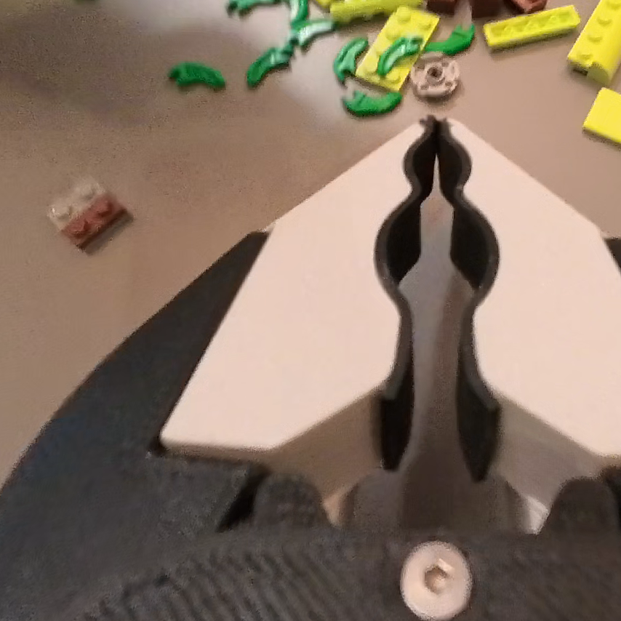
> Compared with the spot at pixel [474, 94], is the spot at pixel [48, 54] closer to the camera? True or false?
false
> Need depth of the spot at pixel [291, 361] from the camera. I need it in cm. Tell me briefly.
7.9 cm.
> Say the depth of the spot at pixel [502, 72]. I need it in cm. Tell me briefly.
It's 17.4 cm away.
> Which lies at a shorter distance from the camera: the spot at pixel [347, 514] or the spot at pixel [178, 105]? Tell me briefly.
Should be the spot at pixel [347, 514].
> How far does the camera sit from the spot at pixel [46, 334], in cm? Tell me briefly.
It's 18.7 cm away.
